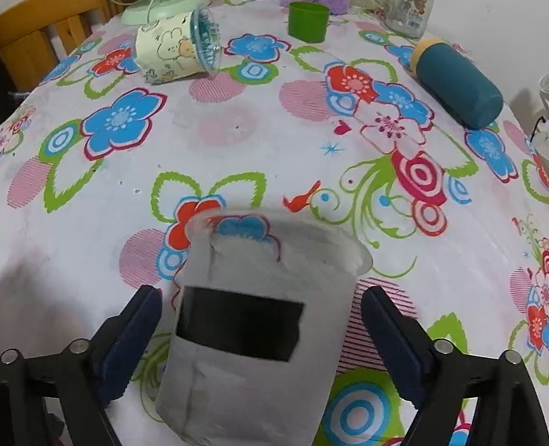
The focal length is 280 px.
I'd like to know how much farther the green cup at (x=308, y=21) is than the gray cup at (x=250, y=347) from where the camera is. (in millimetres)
189 mm.
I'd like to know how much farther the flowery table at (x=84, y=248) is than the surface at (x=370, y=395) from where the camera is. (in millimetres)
30 mm.
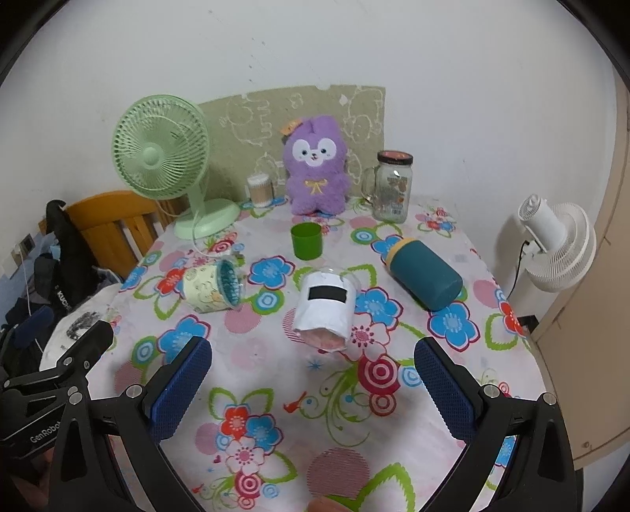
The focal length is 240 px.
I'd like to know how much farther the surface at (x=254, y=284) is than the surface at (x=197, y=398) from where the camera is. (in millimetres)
140 mm.
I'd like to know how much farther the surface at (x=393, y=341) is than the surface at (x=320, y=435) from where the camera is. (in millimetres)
78 mm.
